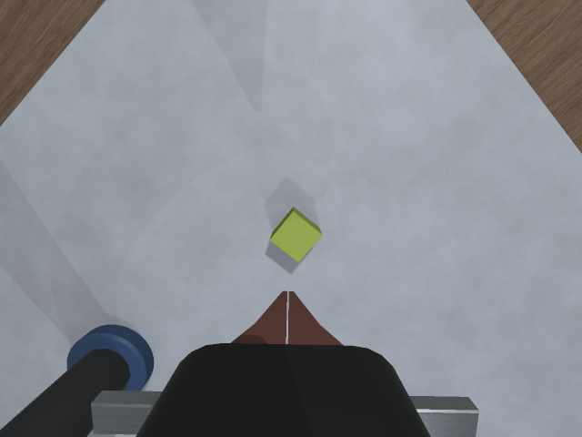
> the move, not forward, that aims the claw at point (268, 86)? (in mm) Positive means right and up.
[-20, 158]
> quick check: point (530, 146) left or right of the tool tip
right
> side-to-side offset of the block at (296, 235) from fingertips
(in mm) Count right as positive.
7
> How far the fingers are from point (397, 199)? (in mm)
180
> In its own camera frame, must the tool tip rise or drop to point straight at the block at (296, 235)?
up
